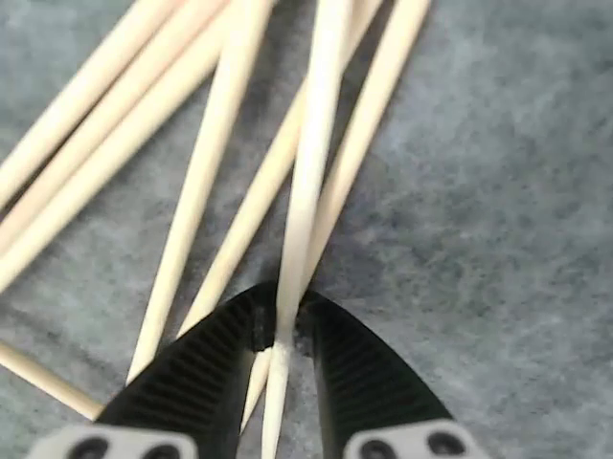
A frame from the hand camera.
Q1. Depth of the spot at pixel (413,91) from the viewer (inches)?
A1. 3.7 inches

Q2. Tell me how far into the scene the spot at pixel (254,234) sits, measured from the camera. Answer in inches.
A2. 4.8 inches

Q3. In the actual world, the spot at pixel (64,76) is how far from the spot at pixel (466,329) (inches)?
A3. 4.8 inches

Q4. Tell me the distance between the camera and the spot at pixel (466,329). Answer in inches.
A4. 4.9 inches

